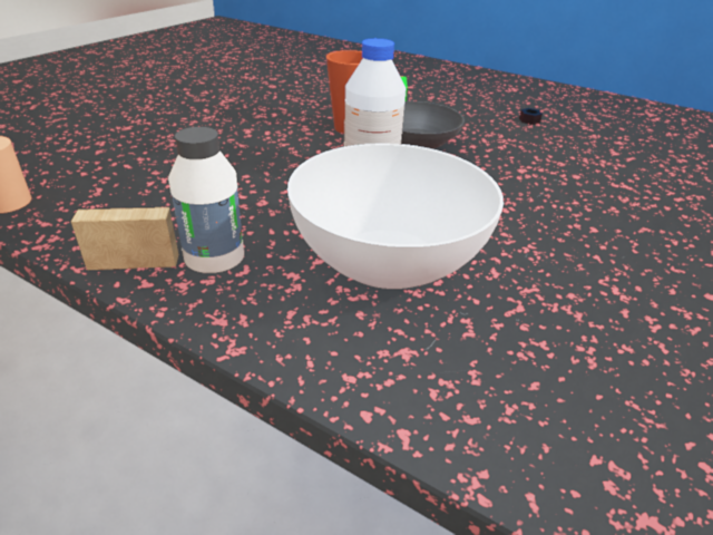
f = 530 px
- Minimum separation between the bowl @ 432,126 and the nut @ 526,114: 12.5 centimetres
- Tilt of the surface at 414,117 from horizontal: 49 deg
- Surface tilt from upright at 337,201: 36 deg
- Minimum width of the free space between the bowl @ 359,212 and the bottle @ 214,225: 4.2 centimetres
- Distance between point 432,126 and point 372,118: 17.7 centimetres
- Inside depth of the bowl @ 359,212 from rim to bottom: 6.5 centimetres
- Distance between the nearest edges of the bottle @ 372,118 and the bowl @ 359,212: 5.8 centimetres
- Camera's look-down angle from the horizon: 36 deg
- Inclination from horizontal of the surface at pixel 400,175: 67 deg
